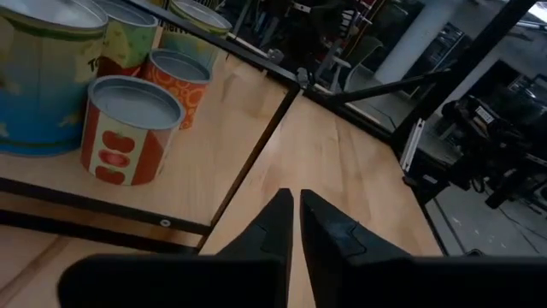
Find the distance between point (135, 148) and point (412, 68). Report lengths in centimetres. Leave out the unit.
538.6

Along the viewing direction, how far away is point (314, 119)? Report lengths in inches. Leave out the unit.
25.8

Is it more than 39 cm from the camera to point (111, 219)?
No.

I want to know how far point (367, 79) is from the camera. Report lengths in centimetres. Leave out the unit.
501.9

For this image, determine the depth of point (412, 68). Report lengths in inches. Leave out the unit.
186.4

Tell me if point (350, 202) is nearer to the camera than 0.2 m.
No.

